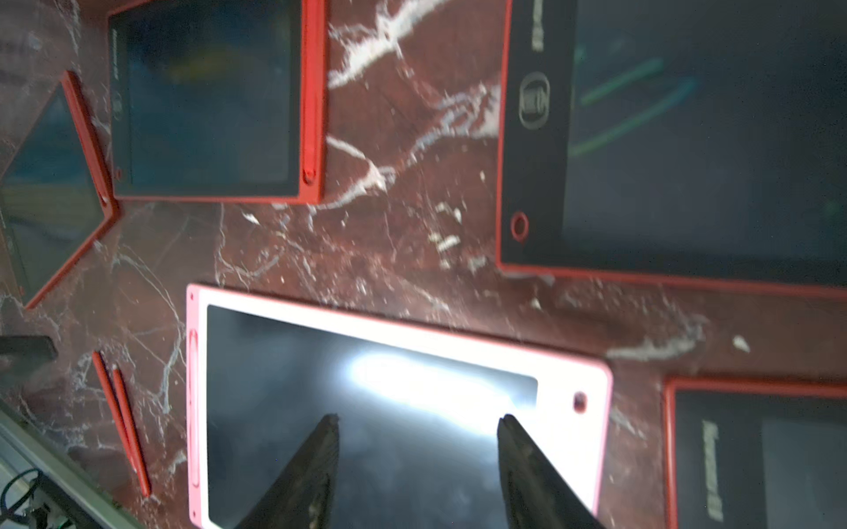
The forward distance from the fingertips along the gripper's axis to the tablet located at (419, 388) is 5.5 cm.
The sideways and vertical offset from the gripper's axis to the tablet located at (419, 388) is 0.1 cm to the right and 4.4 cm down.
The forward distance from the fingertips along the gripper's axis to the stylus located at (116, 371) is 14.1 cm.
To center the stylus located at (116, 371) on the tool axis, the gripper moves 28.4 cm to the left and 12.5 cm down.
